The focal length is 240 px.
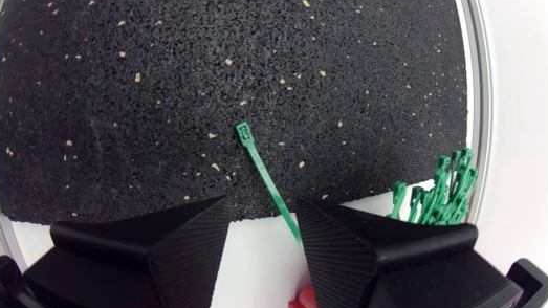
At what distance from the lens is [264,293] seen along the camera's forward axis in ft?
0.661

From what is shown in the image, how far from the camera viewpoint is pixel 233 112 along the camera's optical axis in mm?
153

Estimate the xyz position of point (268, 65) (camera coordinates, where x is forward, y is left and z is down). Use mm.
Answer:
(157, 3, -61)

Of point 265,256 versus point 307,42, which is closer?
point 307,42

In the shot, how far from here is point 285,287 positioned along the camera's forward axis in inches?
8.27

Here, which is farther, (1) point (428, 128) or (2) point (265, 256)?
(1) point (428, 128)

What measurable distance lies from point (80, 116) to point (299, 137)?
0.507ft

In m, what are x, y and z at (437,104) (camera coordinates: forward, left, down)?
(0.250, -0.211, -0.060)

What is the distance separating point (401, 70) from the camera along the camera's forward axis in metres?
0.212

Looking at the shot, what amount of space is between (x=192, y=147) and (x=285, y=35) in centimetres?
10.3

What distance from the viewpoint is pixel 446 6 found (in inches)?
9.81

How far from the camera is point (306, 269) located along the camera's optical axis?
0.215 metres

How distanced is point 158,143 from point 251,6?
11.3 centimetres

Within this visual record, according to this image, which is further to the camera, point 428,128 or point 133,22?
point 428,128

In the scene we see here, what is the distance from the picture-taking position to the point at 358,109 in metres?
0.195

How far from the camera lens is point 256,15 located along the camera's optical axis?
0.481 ft

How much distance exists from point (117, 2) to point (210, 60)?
0.080 meters

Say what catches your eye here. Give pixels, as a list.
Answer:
- single green cable tie [260, 171]
